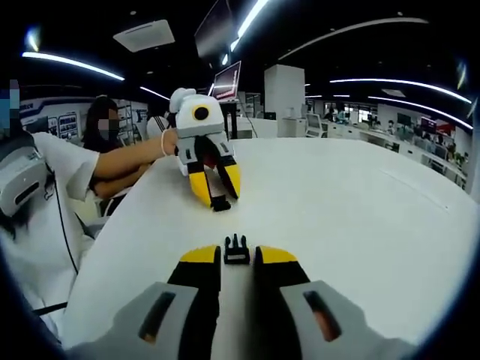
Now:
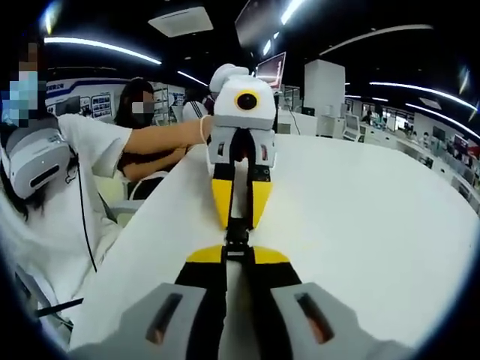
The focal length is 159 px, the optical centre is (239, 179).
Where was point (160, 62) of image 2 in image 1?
[124, 78]
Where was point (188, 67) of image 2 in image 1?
[150, 82]
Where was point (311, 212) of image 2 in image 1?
[260, 196]
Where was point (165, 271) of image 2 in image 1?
[137, 253]
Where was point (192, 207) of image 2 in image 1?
[157, 204]
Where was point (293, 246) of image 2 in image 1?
[243, 223]
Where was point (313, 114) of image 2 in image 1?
[274, 118]
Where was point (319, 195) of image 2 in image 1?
[268, 183]
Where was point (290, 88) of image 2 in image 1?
[251, 95]
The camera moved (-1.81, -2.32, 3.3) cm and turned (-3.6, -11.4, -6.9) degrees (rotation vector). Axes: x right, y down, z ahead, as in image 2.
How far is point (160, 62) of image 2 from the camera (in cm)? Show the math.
In image 1: (124, 78)
Lens distortion: too large to triangulate
Estimated depth ≈ 360.0 cm
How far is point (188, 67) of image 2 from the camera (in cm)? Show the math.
In image 1: (150, 82)
Lens distortion: too large to triangulate
Estimated depth ≈ 459.0 cm
